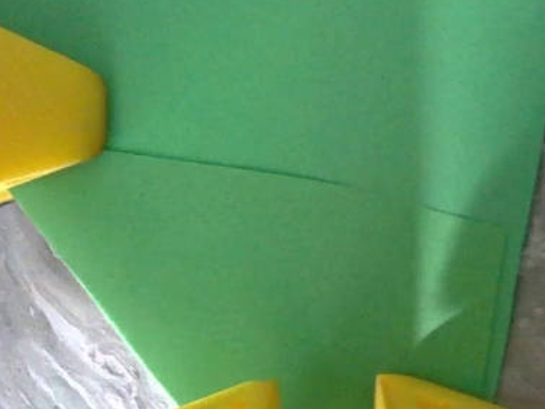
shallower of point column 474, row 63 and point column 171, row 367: point column 474, row 63
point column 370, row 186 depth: 9 centimetres
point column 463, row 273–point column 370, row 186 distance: 2 centimetres
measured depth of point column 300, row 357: 10 centimetres
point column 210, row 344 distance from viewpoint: 11 centimetres
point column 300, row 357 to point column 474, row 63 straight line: 6 centimetres
